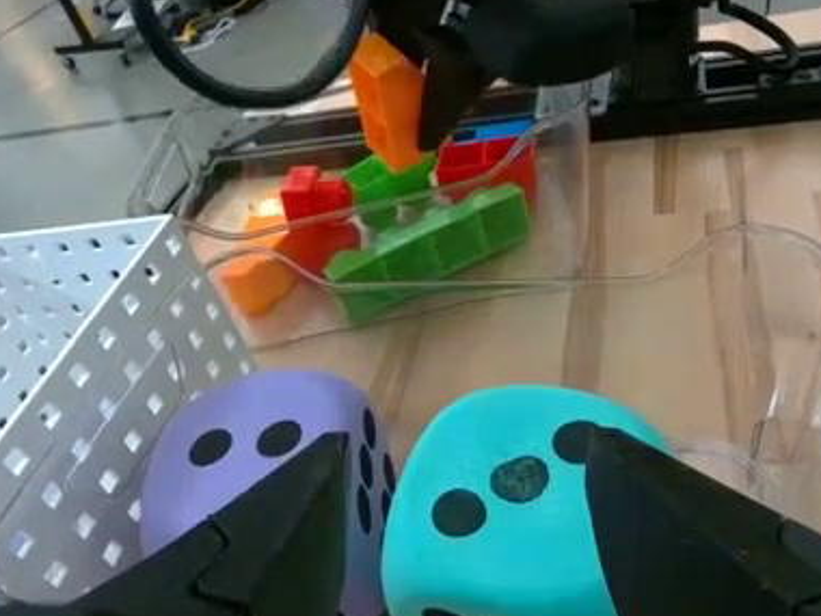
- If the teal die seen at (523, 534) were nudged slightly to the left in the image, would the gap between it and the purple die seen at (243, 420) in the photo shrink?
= yes
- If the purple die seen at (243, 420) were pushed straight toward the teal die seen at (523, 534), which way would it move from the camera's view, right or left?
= right
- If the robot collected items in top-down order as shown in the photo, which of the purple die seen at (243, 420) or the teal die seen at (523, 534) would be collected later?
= the teal die
